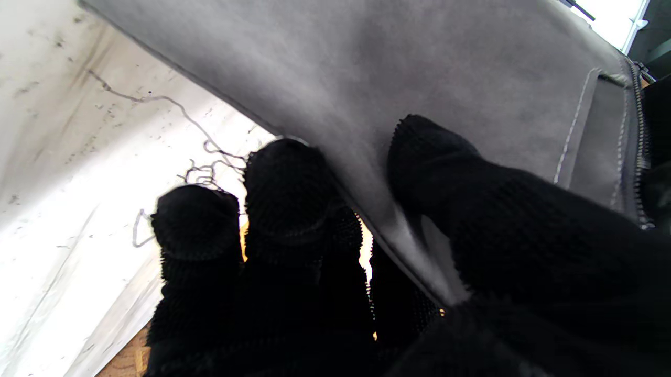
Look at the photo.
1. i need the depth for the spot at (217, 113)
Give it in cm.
21.0 cm
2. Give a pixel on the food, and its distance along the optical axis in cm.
no food visible
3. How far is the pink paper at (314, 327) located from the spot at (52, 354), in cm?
no pink paper visible
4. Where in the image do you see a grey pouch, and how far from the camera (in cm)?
(419, 68), 15.3 cm
